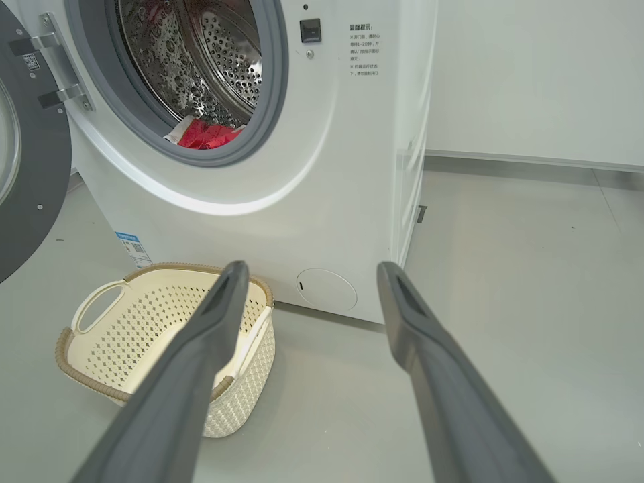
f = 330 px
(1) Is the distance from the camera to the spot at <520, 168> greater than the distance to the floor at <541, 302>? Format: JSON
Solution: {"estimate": true}
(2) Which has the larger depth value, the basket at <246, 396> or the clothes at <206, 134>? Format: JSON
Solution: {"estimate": "clothes"}
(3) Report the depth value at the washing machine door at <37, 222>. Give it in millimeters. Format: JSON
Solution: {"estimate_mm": 452}
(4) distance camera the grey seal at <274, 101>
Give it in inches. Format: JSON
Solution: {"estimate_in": 16.2}
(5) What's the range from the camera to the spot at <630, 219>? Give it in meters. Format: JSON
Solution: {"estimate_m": 0.818}
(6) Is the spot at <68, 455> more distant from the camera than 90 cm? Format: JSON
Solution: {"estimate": false}
